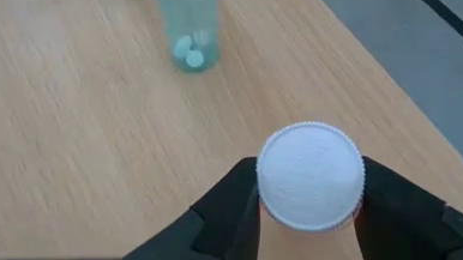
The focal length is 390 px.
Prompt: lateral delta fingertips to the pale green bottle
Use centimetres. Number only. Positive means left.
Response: 4.5

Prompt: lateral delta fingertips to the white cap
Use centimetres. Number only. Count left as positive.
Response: 0.2

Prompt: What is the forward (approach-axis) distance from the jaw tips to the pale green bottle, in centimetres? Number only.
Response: 6.0

